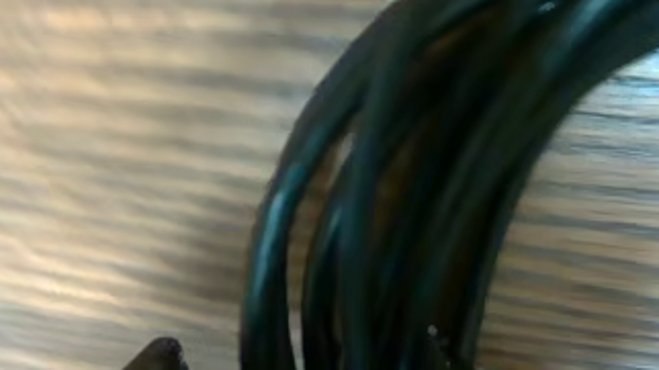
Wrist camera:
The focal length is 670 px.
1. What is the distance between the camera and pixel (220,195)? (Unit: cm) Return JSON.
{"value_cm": 11.1}
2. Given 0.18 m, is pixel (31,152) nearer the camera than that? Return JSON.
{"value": true}
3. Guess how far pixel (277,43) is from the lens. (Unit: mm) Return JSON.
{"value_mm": 103}
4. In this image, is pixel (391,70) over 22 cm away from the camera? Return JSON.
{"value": false}
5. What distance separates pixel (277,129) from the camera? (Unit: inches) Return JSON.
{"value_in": 4.2}
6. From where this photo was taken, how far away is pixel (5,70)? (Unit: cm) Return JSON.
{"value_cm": 11.5}
